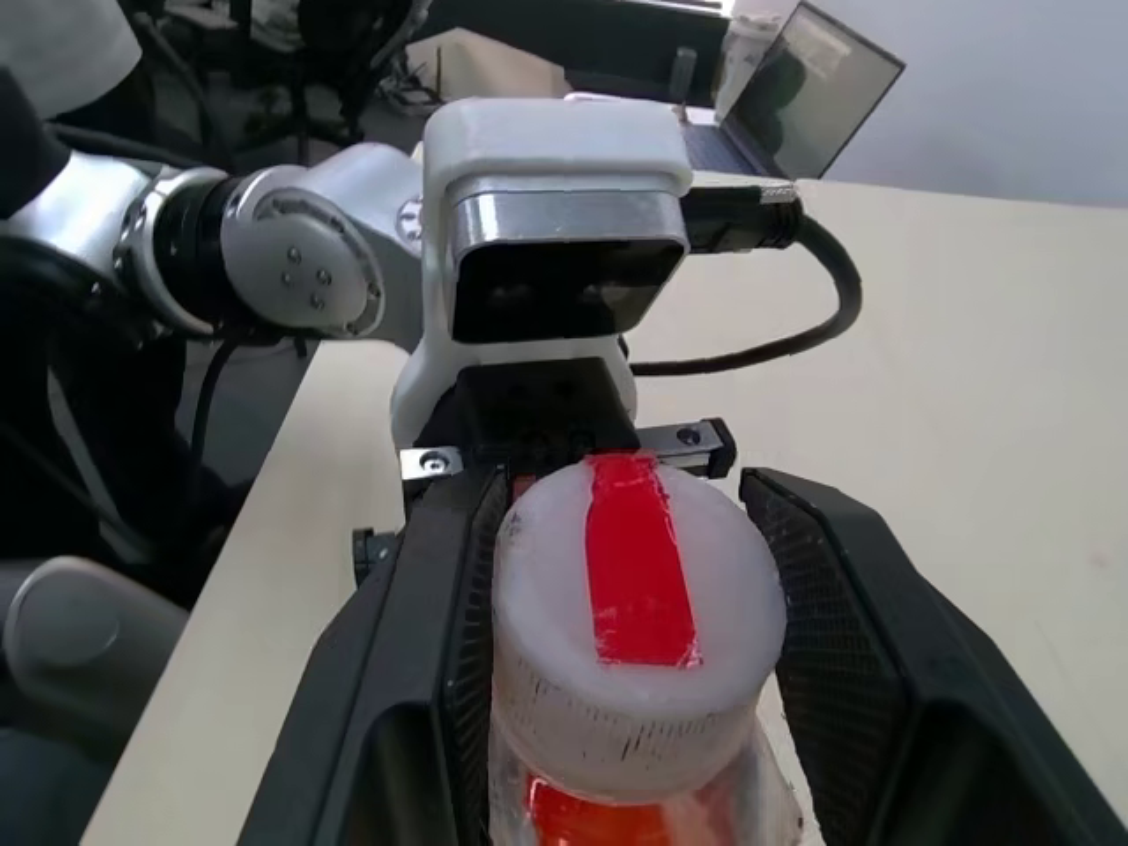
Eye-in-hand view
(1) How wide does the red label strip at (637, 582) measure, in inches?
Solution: Probably around 0.4 inches.
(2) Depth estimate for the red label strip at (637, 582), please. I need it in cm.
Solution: Depth: 8.1 centimetres.
